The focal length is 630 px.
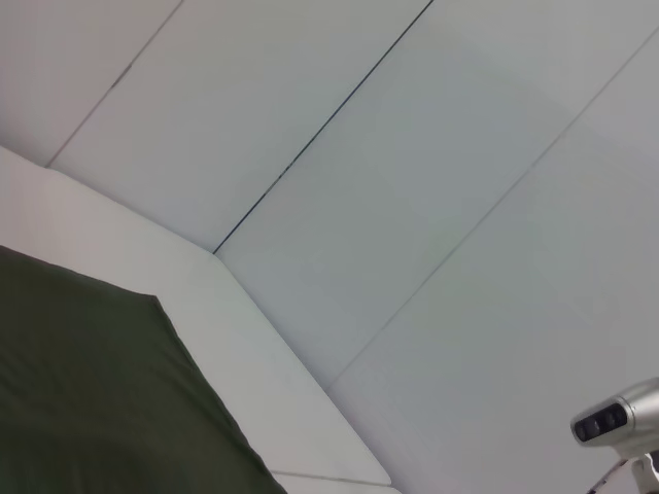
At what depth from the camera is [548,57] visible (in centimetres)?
100.2

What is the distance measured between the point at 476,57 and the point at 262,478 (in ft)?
2.562

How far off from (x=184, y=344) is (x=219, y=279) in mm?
351

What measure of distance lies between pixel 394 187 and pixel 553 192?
10.28 inches

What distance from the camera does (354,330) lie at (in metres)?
1.040

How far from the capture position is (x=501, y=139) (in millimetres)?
1003

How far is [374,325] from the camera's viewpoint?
1024mm

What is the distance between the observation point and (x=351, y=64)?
1.156 m

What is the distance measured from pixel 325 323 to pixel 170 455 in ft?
1.825

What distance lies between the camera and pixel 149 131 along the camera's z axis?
101.2 centimetres

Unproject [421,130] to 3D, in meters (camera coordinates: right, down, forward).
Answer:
(0.172, -0.208, 1.085)

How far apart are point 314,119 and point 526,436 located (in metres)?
0.662

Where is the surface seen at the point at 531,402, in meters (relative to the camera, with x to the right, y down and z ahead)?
(0.287, 0.209, 0.866)

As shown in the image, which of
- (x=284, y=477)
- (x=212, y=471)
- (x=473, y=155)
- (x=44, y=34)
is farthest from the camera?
(x=473, y=155)

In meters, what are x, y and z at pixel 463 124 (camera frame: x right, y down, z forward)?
(0.235, -0.211, 1.046)

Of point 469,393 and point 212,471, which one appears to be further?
point 469,393

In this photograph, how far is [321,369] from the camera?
1.051 meters

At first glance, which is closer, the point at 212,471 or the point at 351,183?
the point at 212,471

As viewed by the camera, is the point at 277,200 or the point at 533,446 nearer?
the point at 533,446

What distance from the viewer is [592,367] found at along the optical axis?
84.1 centimetres

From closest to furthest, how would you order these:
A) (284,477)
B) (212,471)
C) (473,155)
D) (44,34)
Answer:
1. (212,471)
2. (284,477)
3. (44,34)
4. (473,155)

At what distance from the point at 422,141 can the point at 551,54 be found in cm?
23.9

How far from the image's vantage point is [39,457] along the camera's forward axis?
16.60 inches
